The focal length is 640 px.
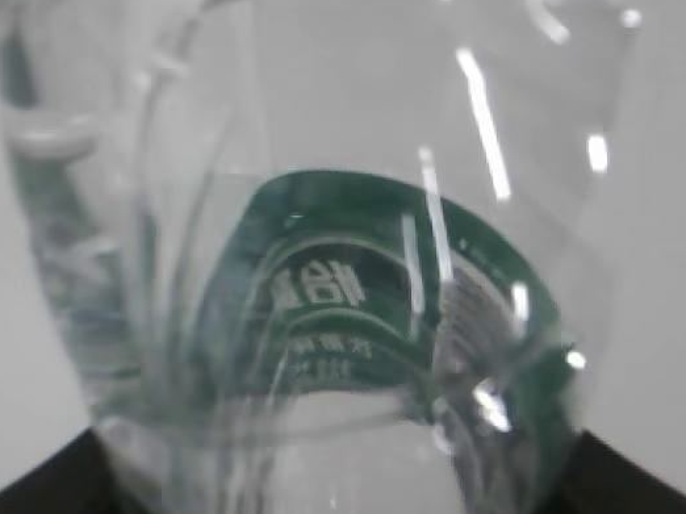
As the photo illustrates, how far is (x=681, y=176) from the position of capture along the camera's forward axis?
0.28m

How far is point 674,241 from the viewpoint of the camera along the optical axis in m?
0.28

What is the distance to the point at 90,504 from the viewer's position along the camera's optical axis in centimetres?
7.1

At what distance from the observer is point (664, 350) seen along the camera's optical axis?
0.895 feet

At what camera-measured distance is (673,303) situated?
0.28 meters

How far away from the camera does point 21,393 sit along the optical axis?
0.36 meters

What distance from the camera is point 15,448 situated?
348 mm

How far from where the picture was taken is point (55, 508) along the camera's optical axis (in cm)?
7.0

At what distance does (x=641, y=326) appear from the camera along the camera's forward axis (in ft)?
0.91

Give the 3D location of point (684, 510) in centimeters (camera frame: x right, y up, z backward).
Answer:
(3.6, -2.7, -7.1)
